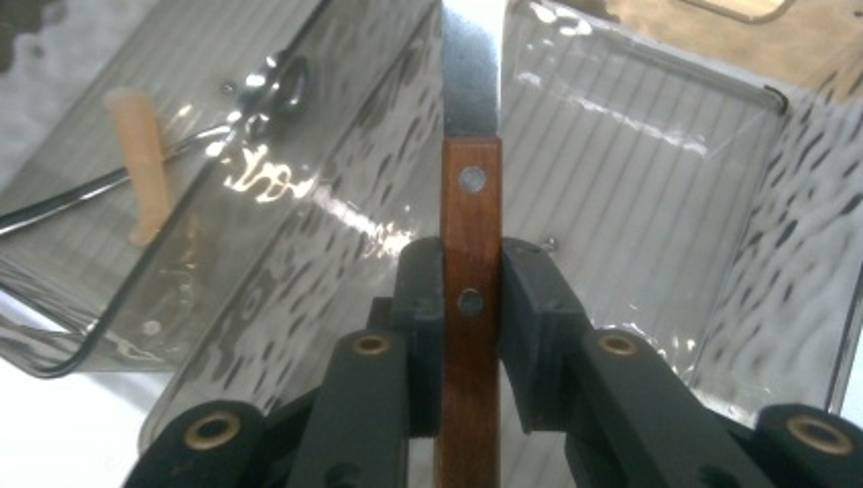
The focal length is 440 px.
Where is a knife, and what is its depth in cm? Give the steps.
Position in the image: (469, 214)
Opposite edges: (443, 243), (500, 244)
Span in the image = sqrt((500 - 443)^2 + (244 - 243)^2) = 57 px
Physical span ≈ 1.1 cm
Distance = focal length * physical span / span in the image = 440 * 1.1 / 57 = 8.5 cm
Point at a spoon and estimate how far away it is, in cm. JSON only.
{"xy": [106, 186], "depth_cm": 22.1}
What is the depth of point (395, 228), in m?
0.208
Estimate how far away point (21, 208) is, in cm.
22.0
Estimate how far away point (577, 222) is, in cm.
20.6
